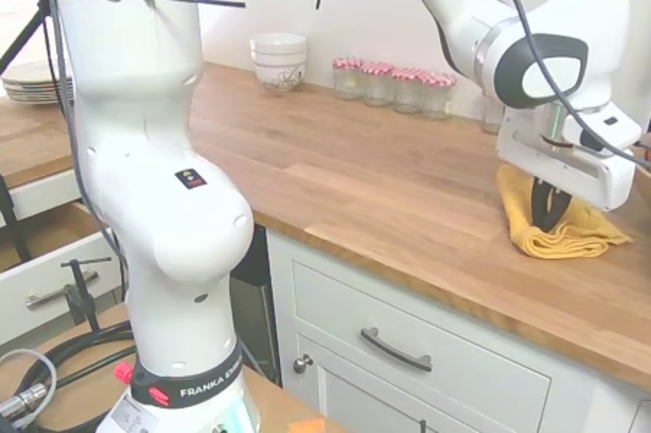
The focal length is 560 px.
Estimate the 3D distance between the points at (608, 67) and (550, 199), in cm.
19.9
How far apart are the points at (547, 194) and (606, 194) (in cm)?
10.4
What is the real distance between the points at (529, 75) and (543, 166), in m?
0.19
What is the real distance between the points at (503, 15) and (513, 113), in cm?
16.2
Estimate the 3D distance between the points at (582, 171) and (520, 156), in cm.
9.9
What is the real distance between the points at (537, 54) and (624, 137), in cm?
16.0
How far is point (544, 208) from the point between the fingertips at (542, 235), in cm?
5.1
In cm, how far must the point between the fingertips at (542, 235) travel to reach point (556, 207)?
6.9
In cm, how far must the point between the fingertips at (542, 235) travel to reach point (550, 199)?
7.3
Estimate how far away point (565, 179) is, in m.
0.74
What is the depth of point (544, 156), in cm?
75.9
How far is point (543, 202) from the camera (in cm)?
80.1
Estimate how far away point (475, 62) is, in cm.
65.5
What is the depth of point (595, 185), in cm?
70.9
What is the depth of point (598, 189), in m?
0.71
